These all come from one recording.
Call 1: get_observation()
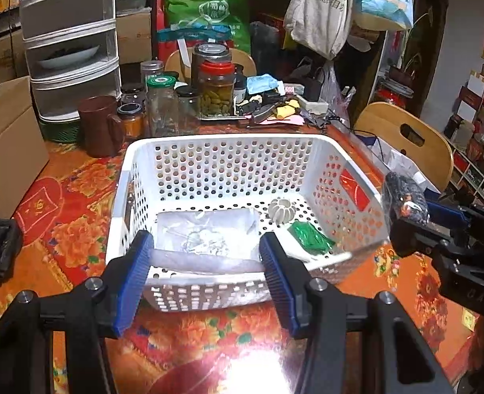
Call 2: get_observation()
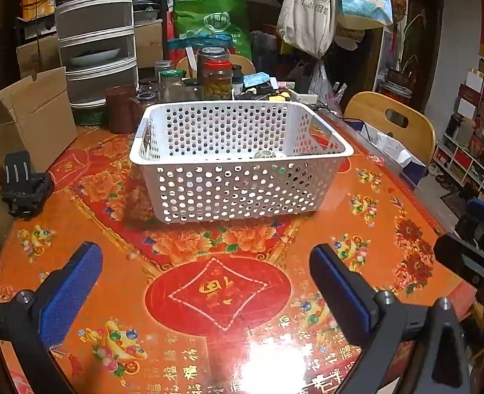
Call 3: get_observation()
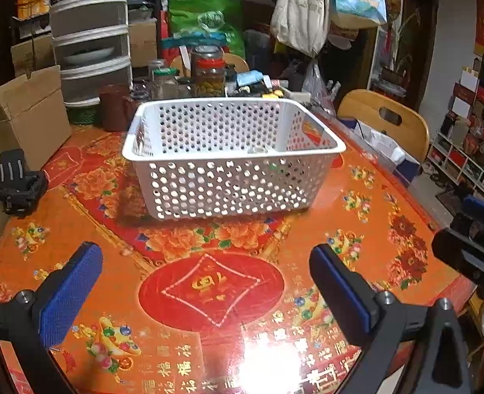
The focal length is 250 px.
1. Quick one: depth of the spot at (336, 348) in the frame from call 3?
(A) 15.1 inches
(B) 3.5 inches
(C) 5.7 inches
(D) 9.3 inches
D
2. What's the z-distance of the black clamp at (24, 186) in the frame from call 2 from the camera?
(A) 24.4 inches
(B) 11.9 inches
B
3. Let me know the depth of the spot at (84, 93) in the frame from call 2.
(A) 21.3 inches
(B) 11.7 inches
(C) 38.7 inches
A
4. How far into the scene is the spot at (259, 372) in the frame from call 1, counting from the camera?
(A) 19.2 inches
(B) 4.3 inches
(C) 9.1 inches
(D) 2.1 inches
C
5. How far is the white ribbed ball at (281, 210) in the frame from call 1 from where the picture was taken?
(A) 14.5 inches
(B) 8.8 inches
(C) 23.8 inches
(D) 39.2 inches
A
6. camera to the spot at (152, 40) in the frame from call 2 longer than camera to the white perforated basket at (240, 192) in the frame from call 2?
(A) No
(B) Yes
B
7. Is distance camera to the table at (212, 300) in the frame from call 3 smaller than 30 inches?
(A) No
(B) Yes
B
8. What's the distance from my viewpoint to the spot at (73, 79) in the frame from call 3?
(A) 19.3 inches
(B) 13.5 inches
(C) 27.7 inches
A
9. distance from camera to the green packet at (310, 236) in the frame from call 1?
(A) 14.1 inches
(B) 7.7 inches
A
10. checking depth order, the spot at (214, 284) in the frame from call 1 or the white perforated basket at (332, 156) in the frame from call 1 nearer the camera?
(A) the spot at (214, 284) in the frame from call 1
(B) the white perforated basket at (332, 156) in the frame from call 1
A
